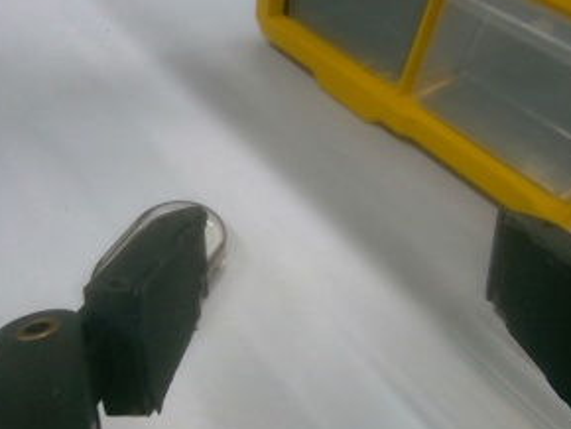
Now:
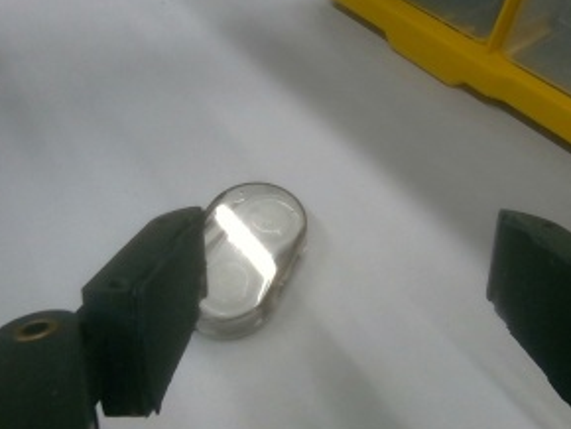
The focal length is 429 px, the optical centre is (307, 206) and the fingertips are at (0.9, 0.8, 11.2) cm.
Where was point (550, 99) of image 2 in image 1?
[449, 138]
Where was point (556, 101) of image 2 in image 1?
[454, 140]
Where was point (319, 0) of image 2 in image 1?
[256, 39]
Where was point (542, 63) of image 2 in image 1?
[443, 108]
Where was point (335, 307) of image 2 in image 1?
[251, 316]
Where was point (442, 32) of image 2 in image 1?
[361, 75]
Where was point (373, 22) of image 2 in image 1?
[303, 62]
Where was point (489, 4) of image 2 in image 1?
[401, 55]
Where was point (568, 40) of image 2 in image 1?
[467, 89]
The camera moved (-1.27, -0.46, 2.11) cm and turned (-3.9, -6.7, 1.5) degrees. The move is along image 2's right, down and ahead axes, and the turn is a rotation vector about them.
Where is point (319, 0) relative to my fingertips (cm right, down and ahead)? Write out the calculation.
Match in image 1: (256, 39)
Lens distortion: small, but there's too little parallax to triangulate reliably
Estimated depth ~ 30.9 cm
Right of the camera = (x - centre x) * depth / focal length = (319 - 307) * 30.9 / 429 = 0.9 cm
Down from the camera = (y - centre y) * depth / focal length = (0 - 206) * 30.9 / 429 = -14.8 cm
From the fingertips = (right, down, depth) - fingertips = (0.9, -14.8, 30.9) - (0.9, 0.8, 11.2) = (0.0, -15.6, 19.7) cm
Is that point where the fingertips would close? no
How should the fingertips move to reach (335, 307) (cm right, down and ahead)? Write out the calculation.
Match in image 1: (251, 316)
Lens distortion: small
Without the rotation = (251, 316) rotated by (3.9, 6.7, -1.5) degrees = (304, 285)
Disparity in x = 304 - 335 = -31 px
Pixels from centre = 304 - 307 = -3 px
Depth = (focal length * move right - pixels from centre * move ahead) / disparity = (429 * (-1.27) - (-3) * 2.11) / (-31) = (-544.83 - (-6.33)) / (-31) = -538.5 / (-31) = 17.4 cm
Right of the camera = (x - centre x) * depth / focal length = (335 - 307) * 17.4 / 429 = 1.1 cm
Down from the camera = (y - centre y) * depth / focal length = (307 - 206) * 17.4 / 429 = 4.1 cm
From the fingertips = (right, down, depth) - fingertips = (1.1, 4.1, 17.4) - (0.9, 0.8, 11.2) = (0.2, 3.3, 6.2) cm
Is that point where the fingertips would close? no
